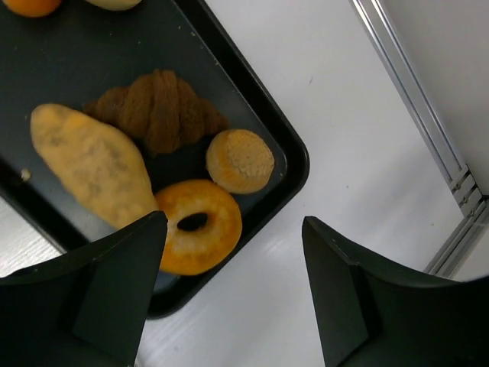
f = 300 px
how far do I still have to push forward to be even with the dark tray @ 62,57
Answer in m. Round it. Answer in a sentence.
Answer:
Counting only the direction the gripper points, the dark tray @ 62,57 is ahead of the jaw tips by 0.17 m.
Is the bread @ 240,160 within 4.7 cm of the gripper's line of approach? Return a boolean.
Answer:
False
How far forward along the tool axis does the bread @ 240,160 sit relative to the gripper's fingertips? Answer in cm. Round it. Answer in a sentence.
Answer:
The forward offset of the bread @ 240,160 from the gripper's fingertips along the approach axis is 11 cm.
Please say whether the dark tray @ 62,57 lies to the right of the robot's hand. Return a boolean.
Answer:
False
